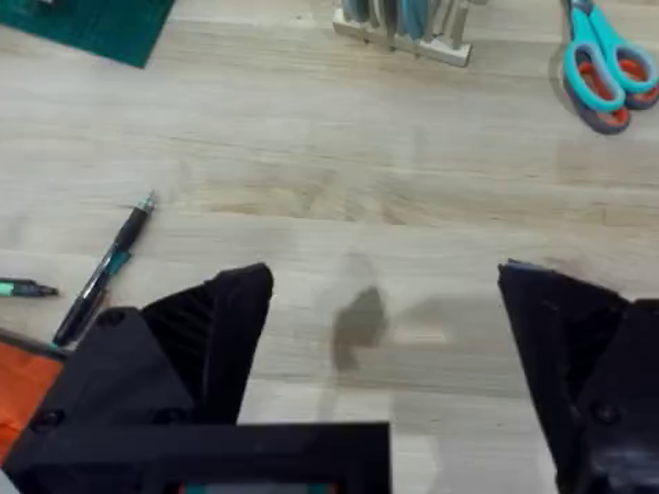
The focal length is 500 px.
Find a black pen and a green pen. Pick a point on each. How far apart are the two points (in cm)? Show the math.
Black pen: pixel (78, 316), depth: about 41.0 cm
Green pen: pixel (6, 287), depth: about 41.4 cm
Offset across the image: about 6.7 cm
Depth offset = 41.4 - 41.0 = 0.4 cm
Straight-line distance = sqrt(offset across the image^2 + depth offset^2) = sqrt(6.7^2 + 0.4^2) = 6.7 cm
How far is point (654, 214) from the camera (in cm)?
42.9
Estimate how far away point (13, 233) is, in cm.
43.2
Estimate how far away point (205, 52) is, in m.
0.463
